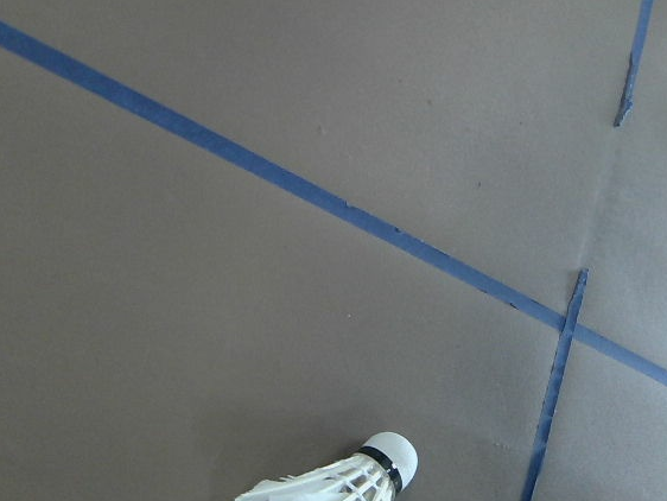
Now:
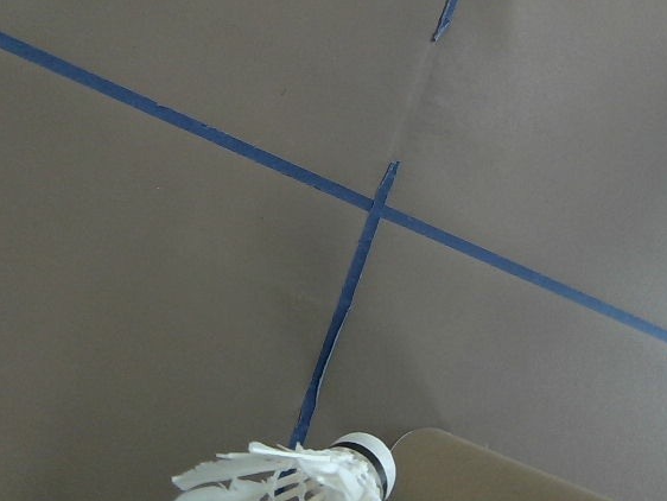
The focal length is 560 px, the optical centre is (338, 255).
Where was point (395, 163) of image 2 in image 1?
[585, 271]
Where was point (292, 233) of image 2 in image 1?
[488, 363]
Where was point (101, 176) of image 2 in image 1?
[280, 300]
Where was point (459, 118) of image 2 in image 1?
[641, 216]
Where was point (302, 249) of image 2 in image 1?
[498, 384]
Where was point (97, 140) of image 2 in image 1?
[275, 251]
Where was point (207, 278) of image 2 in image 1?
[400, 429]
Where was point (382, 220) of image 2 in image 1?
[574, 341]
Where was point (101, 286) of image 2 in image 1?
[281, 452]
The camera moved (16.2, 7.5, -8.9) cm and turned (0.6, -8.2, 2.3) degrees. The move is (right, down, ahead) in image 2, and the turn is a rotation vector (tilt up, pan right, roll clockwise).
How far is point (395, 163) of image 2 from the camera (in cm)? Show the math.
In image 1: (585, 271)
Lens distortion: small
Without the rotation = (585, 271) rotated by (-0.6, 8.2, -2.3) degrees = (689, 266)
Parallax in x = 689 − 395 = 294 px
Pixels from centre = 689 − 338 = 351 px
Depth = (focal length × move right − pixels from centre × move ahead) / parallax = (560 × 16.2 − 351 × (-8.9)) / 294 = (9072 − (-3123.9)) / 294 = 12195.9 / 294 = 41.5 cm
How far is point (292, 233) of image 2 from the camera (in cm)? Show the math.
In image 1: (488, 363)
Lens distortion: small
Without the rotation = (488, 363) rotated by (-0.6, 8.2, -2.3) degrees = (583, 367)
Parallax in x = 583 − 292 = 291 px
Pixels from centre = 583 − 338 = 245 px
Depth = (focal length × move right − pixels from centre × move ahead) / parallax = (560 × 16.2 − 245 × (-8.9)) / 291 = (9072 − (-2180.5)) / 291 = 11252.5 / 291 = 38.7 cm
